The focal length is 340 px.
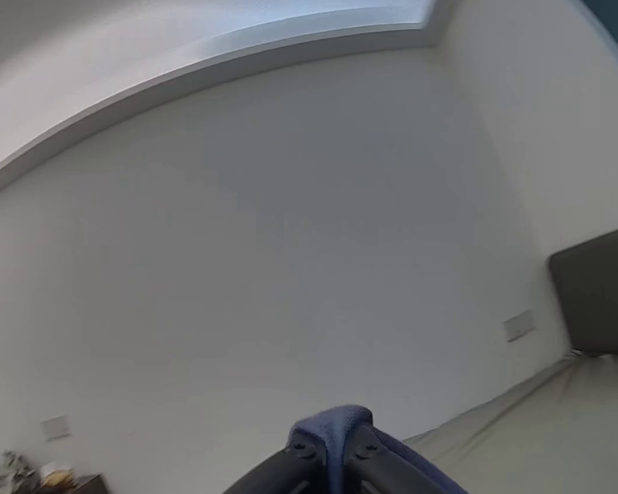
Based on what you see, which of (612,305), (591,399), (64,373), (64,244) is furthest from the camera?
(64,244)

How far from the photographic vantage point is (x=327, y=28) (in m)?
1.615

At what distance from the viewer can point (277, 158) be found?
148.0 cm

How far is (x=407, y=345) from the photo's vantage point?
50.08 inches

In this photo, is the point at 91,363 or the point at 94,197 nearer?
the point at 91,363

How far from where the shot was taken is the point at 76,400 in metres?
1.174

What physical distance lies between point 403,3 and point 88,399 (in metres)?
2.746

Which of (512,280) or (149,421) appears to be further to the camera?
(512,280)

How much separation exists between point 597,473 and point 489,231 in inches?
45.20

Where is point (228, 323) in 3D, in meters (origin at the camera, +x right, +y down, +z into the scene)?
(-0.323, 0.299, 1.284)

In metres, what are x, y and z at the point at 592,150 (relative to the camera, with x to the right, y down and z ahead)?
(1.084, -0.416, 0.961)

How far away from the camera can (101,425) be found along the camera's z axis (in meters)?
1.150

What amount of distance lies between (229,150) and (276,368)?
975 mm

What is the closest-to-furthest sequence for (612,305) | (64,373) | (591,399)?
(591,399) < (612,305) < (64,373)

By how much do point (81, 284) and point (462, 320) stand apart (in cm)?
170.6

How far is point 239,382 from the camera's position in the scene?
1.222 meters

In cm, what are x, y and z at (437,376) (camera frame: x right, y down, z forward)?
(52.6, 52.8, 123.8)

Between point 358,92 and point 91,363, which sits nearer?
point 91,363

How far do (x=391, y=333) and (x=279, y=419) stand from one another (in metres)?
0.566

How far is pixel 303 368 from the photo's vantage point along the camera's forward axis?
124.2 cm

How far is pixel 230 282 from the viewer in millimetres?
1328

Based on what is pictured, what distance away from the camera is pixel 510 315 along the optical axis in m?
1.310

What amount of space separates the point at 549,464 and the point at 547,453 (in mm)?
56
